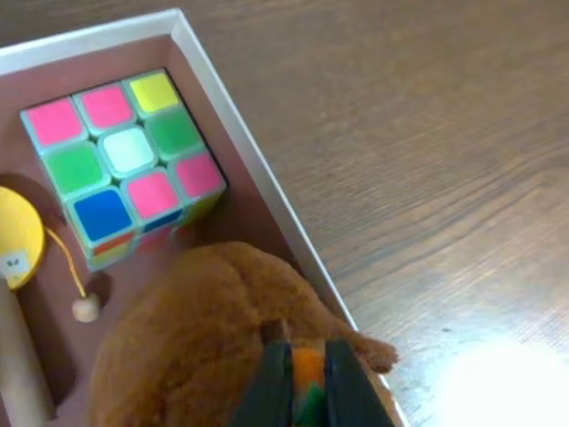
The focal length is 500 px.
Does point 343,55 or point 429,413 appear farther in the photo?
point 343,55

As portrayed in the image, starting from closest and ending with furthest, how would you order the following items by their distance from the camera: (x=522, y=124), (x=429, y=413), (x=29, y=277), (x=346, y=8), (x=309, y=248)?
(x=309, y=248) < (x=29, y=277) < (x=429, y=413) < (x=346, y=8) < (x=522, y=124)

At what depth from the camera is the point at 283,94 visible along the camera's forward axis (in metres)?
0.284

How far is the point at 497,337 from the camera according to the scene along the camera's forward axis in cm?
28.5

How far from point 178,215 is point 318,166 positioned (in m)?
0.105

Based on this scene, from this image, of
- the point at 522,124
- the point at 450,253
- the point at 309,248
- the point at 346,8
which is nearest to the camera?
the point at 309,248

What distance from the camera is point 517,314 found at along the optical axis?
29.4cm

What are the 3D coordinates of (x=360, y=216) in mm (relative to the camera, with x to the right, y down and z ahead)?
(43, 2, 278)

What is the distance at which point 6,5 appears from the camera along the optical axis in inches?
9.75

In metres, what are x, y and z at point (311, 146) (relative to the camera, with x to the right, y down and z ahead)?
(0.016, -0.038, 0.280)

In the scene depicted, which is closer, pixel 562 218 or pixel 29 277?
pixel 29 277

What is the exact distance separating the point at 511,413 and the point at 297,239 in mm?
194

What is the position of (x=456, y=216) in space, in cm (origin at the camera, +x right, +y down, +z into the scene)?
(10.6, 0.2, 29.9)

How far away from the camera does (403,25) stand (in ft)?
1.080

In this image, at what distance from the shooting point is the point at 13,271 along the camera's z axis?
0.206 m

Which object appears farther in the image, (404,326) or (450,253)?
(450,253)

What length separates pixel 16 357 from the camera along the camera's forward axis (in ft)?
0.640

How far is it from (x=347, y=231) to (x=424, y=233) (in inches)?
1.96

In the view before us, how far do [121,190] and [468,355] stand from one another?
0.676ft

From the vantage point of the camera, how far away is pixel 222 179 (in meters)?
0.197

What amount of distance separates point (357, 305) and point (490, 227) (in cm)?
10.8

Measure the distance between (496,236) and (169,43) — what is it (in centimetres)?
22.7

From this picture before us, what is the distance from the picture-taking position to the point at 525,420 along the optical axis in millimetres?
276
